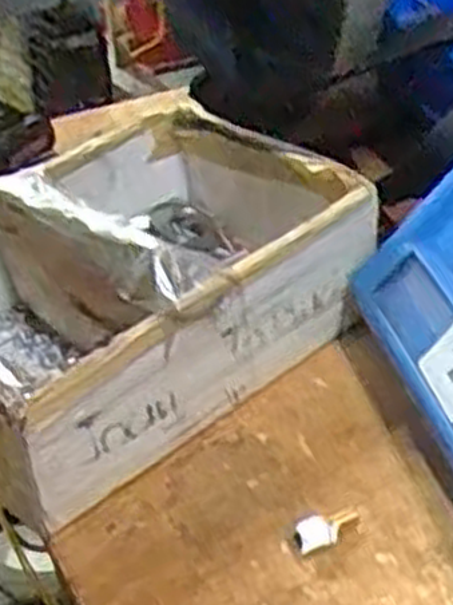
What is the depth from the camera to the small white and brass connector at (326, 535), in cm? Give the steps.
Edge pixels: (293, 541), (359, 517)
Physical span parallel to the image plane ≈ 2.9 cm
Span in the image = √((359 − 293)² + (541 − 517)²) = 70 px
Focal length ≈ 1010 px
Depth = focal length × physical span ÷ span in the image = 1010 × 2.9 ÷ 70 = 41.8 cm
